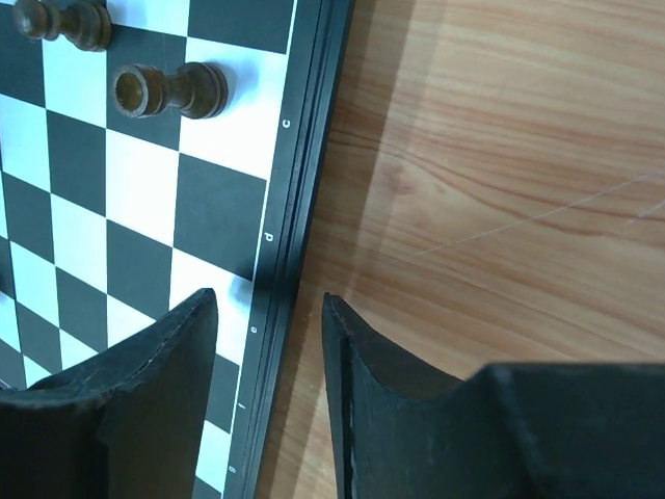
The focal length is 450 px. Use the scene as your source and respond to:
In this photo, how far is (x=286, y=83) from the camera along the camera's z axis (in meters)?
0.135

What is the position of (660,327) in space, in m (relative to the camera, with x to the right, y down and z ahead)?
(0.084, 0.020, 0.124)

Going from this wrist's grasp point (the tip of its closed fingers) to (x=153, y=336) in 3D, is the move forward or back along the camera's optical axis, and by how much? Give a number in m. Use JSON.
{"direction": "back", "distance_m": 0.049}

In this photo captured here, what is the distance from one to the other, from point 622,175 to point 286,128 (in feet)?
0.297

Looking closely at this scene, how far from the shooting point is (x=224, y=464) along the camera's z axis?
7.62 inches

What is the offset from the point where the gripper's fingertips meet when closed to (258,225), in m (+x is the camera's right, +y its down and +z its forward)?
(-0.004, -0.025, 0.003)

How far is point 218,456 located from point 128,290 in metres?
0.084

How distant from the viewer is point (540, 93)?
118mm

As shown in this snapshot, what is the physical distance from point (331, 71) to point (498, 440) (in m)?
0.116

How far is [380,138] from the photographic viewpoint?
138 millimetres

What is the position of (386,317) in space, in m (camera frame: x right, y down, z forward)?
(0.018, 0.023, 0.156)

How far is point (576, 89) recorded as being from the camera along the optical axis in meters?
0.115

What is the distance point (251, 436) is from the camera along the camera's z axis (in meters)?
0.181

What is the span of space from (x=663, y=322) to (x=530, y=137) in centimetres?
5.8

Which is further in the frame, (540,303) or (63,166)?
(63,166)

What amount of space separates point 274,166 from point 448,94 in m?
0.056

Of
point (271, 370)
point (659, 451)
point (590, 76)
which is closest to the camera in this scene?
point (659, 451)

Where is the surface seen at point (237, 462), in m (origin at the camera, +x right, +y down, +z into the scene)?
(-0.042, 0.092, 0.190)

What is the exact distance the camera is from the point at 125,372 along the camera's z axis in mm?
78

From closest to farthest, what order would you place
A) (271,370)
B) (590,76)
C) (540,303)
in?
(590,76), (540,303), (271,370)

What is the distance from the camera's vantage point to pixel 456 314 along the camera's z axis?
14.5 centimetres

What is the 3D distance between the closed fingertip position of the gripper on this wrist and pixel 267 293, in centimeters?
1.0

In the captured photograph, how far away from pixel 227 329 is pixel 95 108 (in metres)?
0.102

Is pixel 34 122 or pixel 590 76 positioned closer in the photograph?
pixel 590 76

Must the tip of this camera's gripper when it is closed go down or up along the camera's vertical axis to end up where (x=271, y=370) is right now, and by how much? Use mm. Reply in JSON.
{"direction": "down", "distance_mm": 29}

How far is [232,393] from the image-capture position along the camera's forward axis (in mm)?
179
